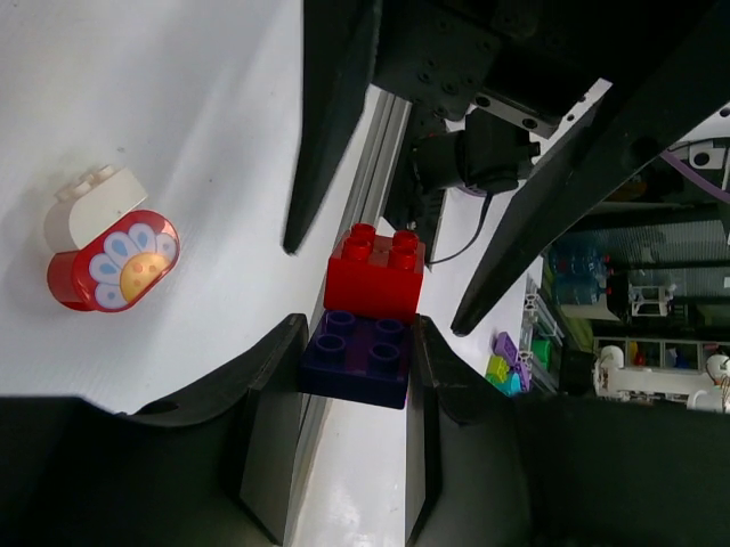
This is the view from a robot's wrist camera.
Pick the nearer of the spot at pixel <707, 275> and the spot at pixel <359, 409>.
(A) the spot at pixel <359, 409>
(B) the spot at pixel <707, 275>
=> A
Estimate the distance from the camera to the spot at pixel <32, 51>.
(A) 22.8 cm
(B) 13.8 cm
=> A
How much distance separates the camera from the spot at pixel <3, 390>?
(A) 45.5 cm
(B) 21.5 cm
(C) 14.7 cm
(D) 31.3 cm
=> B
I want to know how far the spot at pixel <32, 51> is from the spot at pixel <359, 409>.
(A) 18.7 cm
(B) 36.1 cm
=> B
